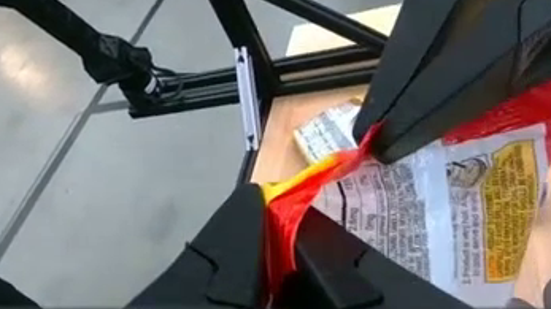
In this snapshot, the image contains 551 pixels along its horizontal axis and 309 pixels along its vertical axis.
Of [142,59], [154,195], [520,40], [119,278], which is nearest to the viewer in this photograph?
[520,40]

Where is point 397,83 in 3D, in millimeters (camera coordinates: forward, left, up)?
(122, -28, 17)

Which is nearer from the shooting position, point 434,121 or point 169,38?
point 434,121

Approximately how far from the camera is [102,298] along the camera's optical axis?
184.2 cm

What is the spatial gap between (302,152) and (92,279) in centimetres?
151.4

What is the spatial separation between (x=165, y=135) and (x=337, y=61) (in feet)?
5.525

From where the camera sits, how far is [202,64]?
2.629 metres

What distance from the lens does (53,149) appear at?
8.627ft

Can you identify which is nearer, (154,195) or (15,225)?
(154,195)

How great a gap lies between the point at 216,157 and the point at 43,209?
89.1 centimetres

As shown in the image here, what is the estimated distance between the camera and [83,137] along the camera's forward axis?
102.74 inches

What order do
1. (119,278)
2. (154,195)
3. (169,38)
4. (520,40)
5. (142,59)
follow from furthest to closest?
(169,38) → (154,195) → (119,278) → (142,59) → (520,40)

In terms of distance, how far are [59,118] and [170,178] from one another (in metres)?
1.092

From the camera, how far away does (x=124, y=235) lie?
6.633ft

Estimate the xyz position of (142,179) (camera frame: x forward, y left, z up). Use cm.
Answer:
(221.6, 58.9, -11.1)

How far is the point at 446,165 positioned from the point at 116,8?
3742 mm

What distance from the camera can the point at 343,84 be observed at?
77.7 cm

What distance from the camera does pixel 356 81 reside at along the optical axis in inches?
30.30

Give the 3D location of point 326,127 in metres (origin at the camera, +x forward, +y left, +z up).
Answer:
(0.686, -0.064, 0.036)

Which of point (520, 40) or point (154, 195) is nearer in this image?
point (520, 40)

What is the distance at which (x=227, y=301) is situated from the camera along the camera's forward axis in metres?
0.060

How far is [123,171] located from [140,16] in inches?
56.18

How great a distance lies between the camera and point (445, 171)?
0.140 meters
